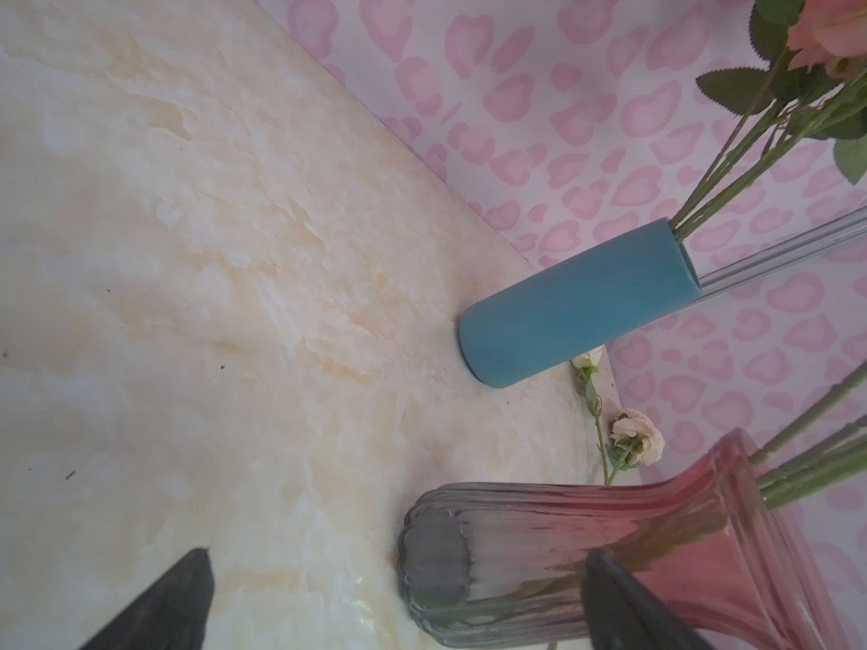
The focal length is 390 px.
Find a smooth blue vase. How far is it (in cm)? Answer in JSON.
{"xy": [630, 279], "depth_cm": 33.2}
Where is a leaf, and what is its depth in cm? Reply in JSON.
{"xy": [856, 153], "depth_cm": 33.6}
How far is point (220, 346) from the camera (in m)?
0.254
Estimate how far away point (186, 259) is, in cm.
25.8
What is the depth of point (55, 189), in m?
0.219
